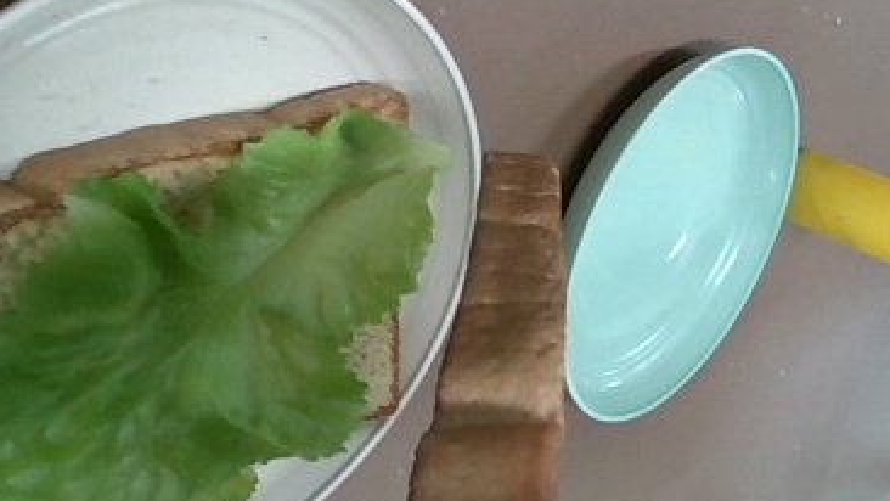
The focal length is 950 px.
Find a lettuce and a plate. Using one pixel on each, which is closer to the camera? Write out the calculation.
Lettuce: at (164, 356), depth ≈ 24.5 cm
Plate: at (677, 205), depth ≈ 50.2 cm
Depths: 24.5 < 50.2
Answer: lettuce
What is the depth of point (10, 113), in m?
0.222
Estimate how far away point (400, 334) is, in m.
0.339
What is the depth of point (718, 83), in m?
0.473
